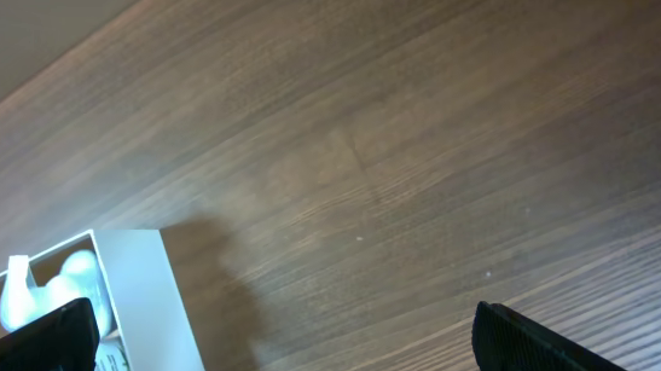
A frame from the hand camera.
Q: Estimate the vertical offset, in the gripper's own frame, from the end-effector axis to the box located at (x=151, y=320). Give it in cm. No need to be exact.
A: 21cm down
Q: would 50cm of forward travel leave the gripper short of the box located at (x=151, y=320)
Yes or no?
A: no
Q: What's the horizontal offset of the box located at (x=151, y=320) from the tool tip in this view, in cm? No need to be exact.
A: 14cm to the left
